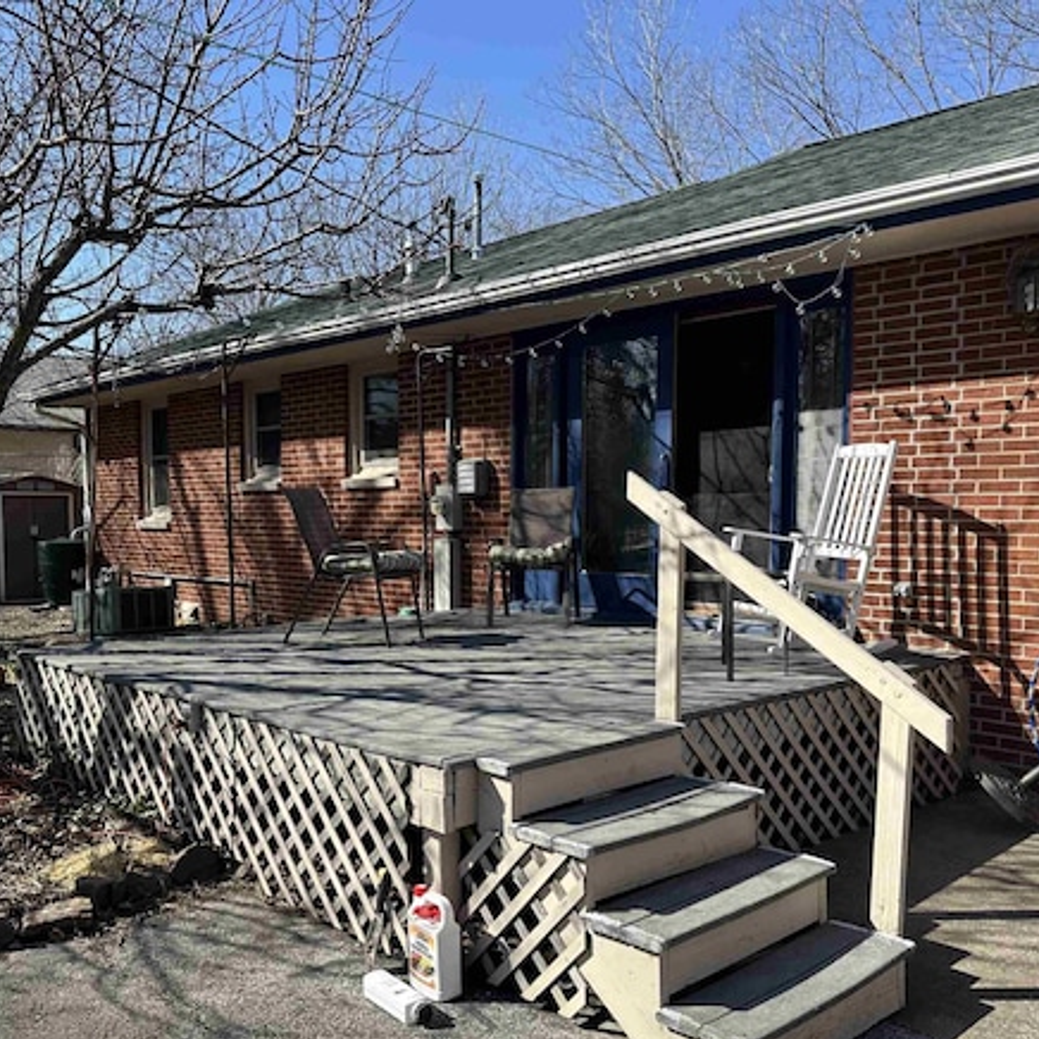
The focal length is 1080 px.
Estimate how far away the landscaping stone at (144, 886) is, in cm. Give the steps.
Opposite edges: (122, 888), (166, 888)
Real size ~ 15.4 cm
Size in the image = 166 - 122 = 44 px
Depth = focal length * real size / size in the image = 1080 * 15.4 / 44 = 378.0 cm
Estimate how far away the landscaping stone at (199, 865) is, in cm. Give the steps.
Opposite edges: (169, 867), (224, 867)
Real size ~ 21.1 cm
Size in the image = 224 - 169 = 55 px
Depth = focal length * real size / size in the image = 1080 * 21.1 / 55 = 414.3 cm
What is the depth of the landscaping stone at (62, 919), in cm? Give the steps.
Opposite edges: (20, 929), (94, 909)
Real size ~ 25.3 cm
Size in the image = sqrt((94 - 20)**2 + (929 - 909)**2) = 77 px
Depth = focal length * real size / size in the image = 1080 * 25.3 / 77 = 354.9 cm
